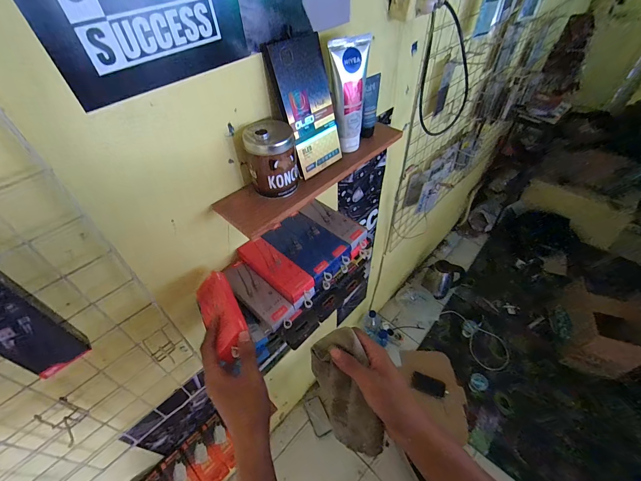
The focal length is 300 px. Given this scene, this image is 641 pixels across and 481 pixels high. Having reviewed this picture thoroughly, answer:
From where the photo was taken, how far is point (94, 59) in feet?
0.948

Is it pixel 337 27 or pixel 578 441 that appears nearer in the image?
pixel 337 27

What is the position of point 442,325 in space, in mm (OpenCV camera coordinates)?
(658, 459, 1617)

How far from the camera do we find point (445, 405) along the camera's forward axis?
54.46 inches

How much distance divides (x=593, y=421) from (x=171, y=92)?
6.068ft

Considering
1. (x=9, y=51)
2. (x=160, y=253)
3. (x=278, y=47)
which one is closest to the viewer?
(x=9, y=51)

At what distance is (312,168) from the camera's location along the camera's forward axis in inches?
20.08

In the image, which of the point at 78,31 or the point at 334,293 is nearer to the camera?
the point at 78,31

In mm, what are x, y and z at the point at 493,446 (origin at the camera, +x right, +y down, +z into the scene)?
(740, 878, 1276)

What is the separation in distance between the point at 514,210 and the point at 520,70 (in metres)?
0.983

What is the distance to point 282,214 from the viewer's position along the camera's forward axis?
47.5 cm

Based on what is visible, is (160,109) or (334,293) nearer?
(160,109)

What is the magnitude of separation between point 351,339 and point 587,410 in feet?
4.992

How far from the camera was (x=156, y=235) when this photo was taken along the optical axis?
424 mm

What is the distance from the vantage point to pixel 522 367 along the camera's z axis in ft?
4.881

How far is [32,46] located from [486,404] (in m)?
1.787

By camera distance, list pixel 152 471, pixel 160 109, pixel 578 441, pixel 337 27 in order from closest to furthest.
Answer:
1. pixel 160 109
2. pixel 337 27
3. pixel 152 471
4. pixel 578 441

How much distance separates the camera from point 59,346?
340mm

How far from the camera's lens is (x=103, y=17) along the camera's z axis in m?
0.280

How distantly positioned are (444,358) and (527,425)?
1.349 ft

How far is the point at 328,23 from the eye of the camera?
46.4 cm

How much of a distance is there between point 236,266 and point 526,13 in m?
1.226

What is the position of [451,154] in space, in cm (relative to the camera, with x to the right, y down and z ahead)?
(51.5, -33.9, 117.5)
